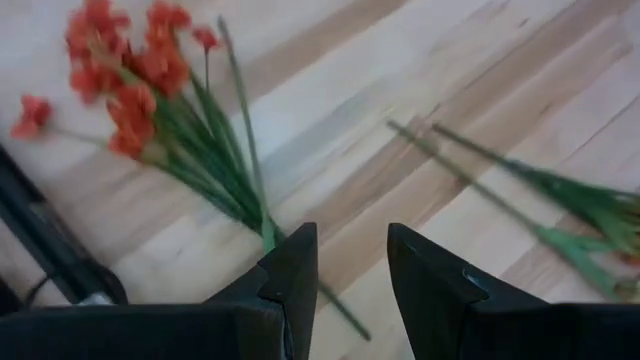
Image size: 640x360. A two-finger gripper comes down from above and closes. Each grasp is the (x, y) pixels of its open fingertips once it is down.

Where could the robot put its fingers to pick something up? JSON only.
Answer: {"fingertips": [[8, 110], [59, 124]]}

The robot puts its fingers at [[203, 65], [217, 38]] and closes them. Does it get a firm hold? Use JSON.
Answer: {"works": true}

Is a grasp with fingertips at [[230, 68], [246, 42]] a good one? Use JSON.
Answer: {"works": false, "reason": "slips"}

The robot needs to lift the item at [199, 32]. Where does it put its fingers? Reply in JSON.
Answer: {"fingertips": [[193, 62], [224, 38]]}

